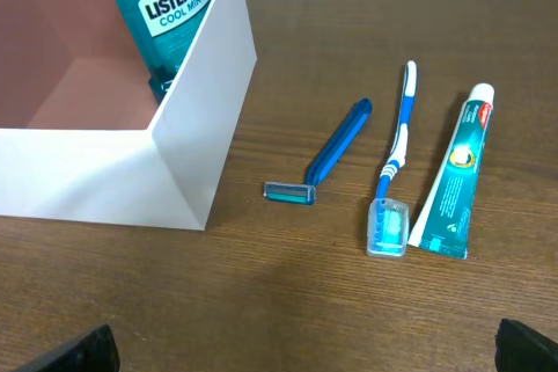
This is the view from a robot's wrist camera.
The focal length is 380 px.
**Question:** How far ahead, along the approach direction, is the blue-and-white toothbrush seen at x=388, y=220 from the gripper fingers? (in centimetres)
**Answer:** 13.7 cm

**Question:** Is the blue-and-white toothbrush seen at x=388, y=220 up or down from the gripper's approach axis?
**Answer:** Down

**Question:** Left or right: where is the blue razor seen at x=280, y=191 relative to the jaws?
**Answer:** Left

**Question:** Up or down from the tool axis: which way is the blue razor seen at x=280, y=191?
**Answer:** Down

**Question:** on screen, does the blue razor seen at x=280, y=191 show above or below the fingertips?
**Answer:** Above

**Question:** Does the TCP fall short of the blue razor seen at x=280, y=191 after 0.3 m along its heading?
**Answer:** No

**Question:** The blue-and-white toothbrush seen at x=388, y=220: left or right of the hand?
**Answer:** Right

